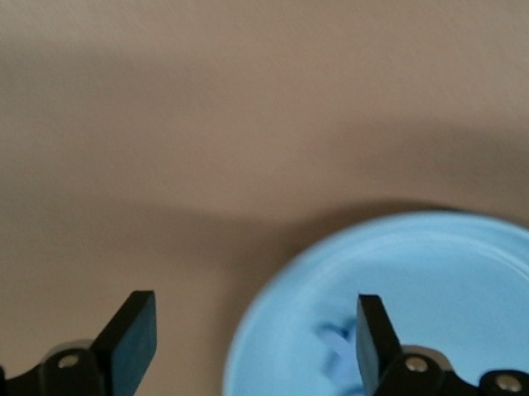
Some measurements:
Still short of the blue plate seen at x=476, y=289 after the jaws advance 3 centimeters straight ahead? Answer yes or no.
yes
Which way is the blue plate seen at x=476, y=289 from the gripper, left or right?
right
